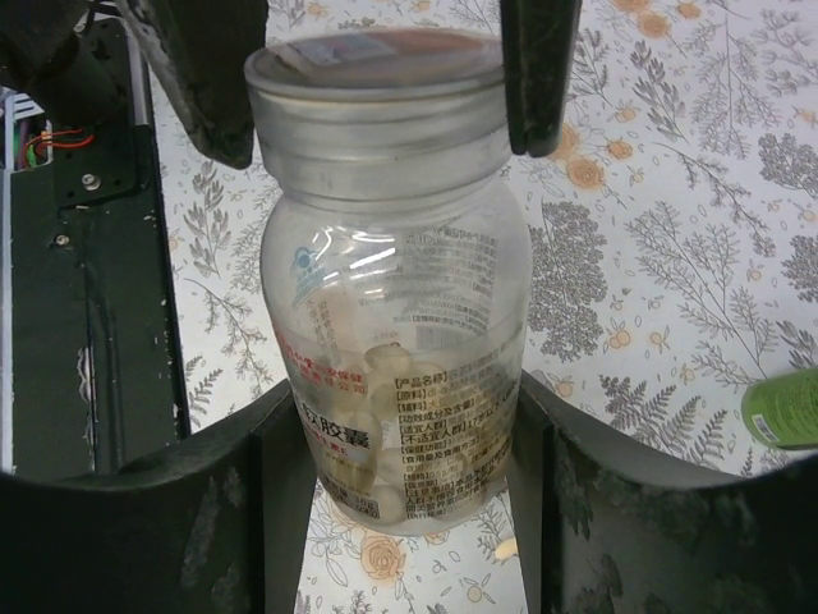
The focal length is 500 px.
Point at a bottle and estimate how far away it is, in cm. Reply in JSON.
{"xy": [396, 243], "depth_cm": 7.8}
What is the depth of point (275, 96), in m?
0.065
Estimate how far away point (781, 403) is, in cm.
31.0
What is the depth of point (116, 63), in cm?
46.1
